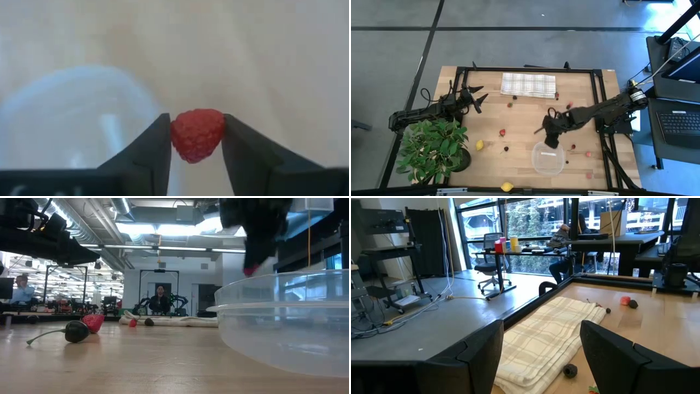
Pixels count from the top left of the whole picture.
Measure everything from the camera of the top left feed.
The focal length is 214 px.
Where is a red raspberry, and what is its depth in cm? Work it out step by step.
Position in the image: (198, 134)
Edges: (198, 109), (198, 161)
Apparent span = 161 − 109 = 52 px
True span ≈ 2.4 cm
Distance from the camera = focal length × true span ÷ apparent span = 214 × 2.4 ÷ 52 = 9.9 cm
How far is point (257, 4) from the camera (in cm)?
20.8
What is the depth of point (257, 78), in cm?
21.0
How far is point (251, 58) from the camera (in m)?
0.211
